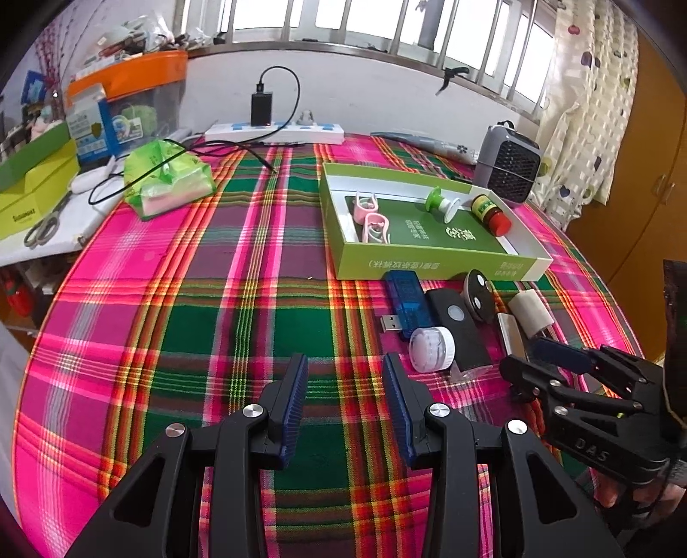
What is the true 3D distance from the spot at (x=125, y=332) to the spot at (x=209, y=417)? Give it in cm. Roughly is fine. Around 9 centimetres.
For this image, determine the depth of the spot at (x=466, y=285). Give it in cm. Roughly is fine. Around 18 centimetres.
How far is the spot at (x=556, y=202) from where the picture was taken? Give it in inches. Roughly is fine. Around 29 inches.
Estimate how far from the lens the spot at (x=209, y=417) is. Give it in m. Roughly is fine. Around 0.12 metres.
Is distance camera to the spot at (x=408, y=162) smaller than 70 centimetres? Yes.
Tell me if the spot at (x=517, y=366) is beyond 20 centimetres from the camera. No.
